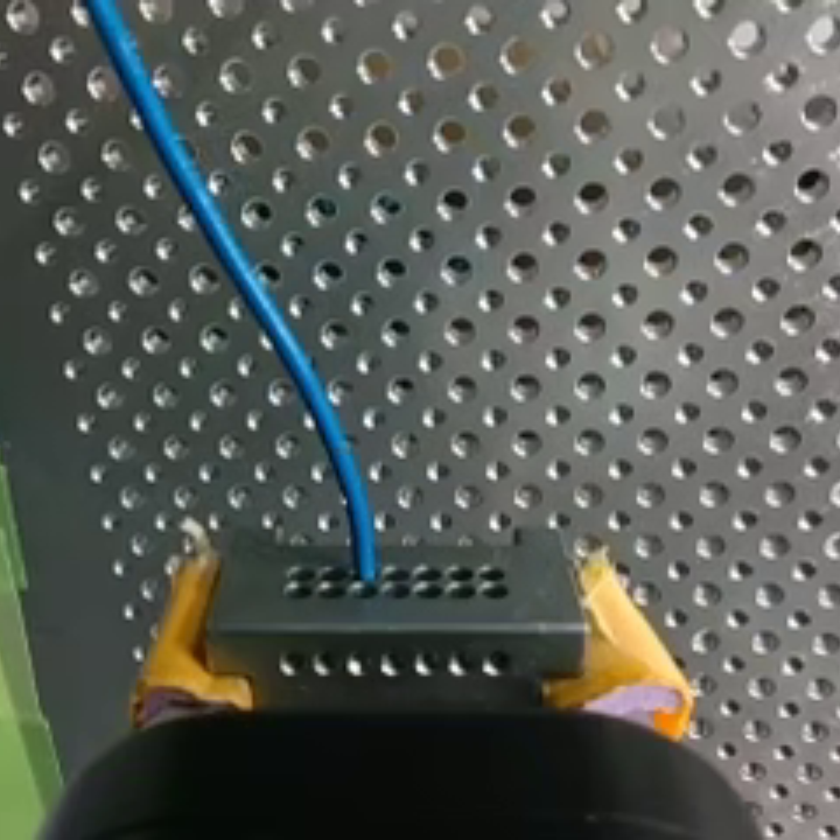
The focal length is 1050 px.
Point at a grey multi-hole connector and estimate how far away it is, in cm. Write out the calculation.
Location: (442, 638)
Endpoints: (208, 621), (582, 621)
Size in the image = 582 − 208 = 374 px
True size ≈ 4.4 cm
Depth = focal length × true size / size in the image = 1050 × 4.4 / 374 = 12.4 cm
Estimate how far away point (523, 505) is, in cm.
35.7
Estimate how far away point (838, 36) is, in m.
0.279
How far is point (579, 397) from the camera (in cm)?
33.6
